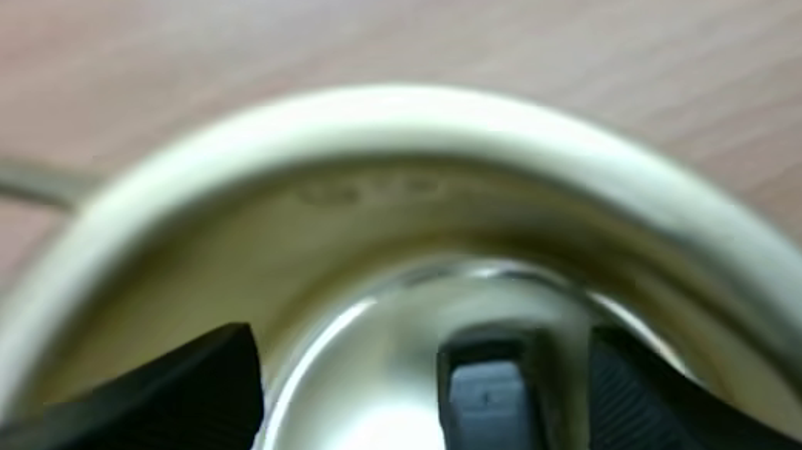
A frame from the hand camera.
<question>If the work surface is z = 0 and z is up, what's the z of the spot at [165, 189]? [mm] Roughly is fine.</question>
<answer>70</answer>
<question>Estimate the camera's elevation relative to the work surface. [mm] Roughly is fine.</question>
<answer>149</answer>
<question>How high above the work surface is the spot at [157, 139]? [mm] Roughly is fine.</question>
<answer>0</answer>
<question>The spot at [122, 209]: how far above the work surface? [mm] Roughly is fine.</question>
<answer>71</answer>
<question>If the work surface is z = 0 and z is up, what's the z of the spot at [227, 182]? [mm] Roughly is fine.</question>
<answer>67</answer>
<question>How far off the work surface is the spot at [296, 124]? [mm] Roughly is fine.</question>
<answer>69</answer>
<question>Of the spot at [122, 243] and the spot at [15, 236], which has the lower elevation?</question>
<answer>spot at [15, 236]</answer>
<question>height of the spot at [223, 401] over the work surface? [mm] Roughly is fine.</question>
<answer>60</answer>
